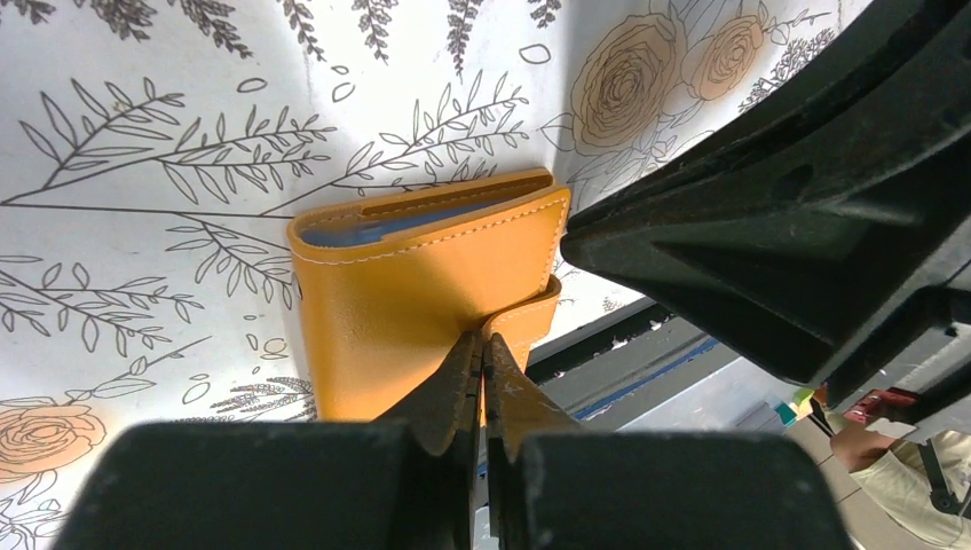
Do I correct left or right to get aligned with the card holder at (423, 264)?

Left.

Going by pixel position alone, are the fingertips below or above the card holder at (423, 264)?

Below.

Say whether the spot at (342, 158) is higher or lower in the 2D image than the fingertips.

Higher.

